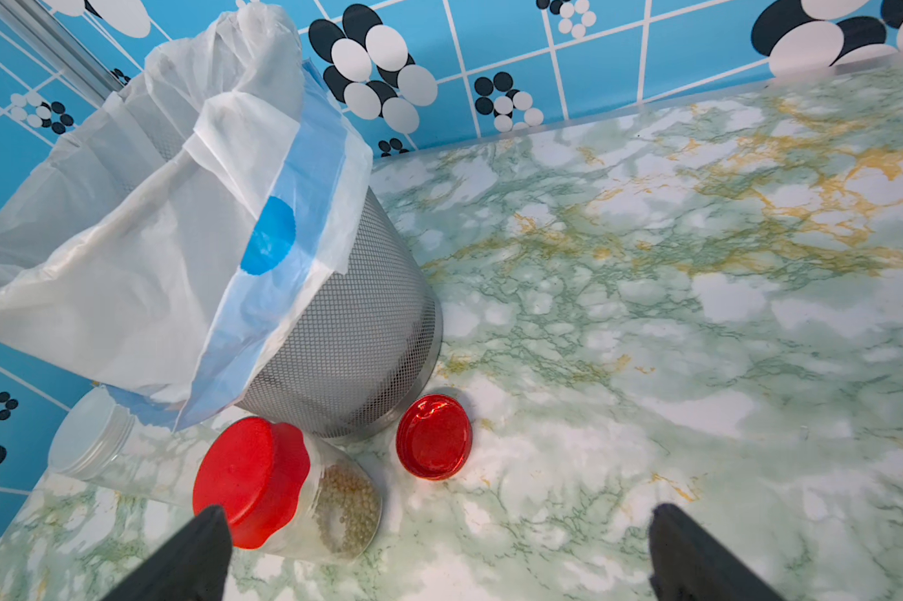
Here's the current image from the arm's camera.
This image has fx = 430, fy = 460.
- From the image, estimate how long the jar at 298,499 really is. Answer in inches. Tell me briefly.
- About 5.3 inches, I think.
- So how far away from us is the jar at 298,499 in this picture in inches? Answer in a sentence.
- I'd estimate 10.6 inches.
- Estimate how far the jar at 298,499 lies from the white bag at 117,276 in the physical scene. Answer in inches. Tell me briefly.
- roughly 6.3 inches
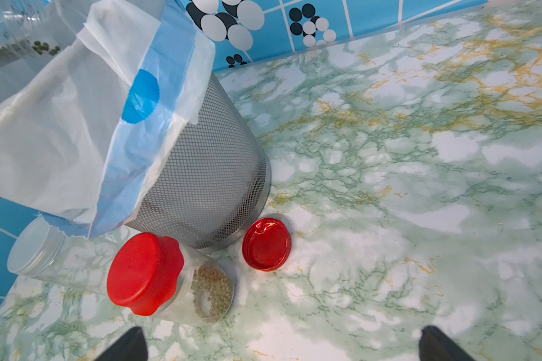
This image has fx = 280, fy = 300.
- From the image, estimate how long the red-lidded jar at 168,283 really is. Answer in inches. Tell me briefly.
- About 5.3 inches, I think.
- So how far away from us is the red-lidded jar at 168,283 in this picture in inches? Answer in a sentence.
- I'd estimate 10.3 inches.
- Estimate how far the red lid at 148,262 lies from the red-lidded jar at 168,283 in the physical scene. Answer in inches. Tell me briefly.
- roughly 1.0 inches
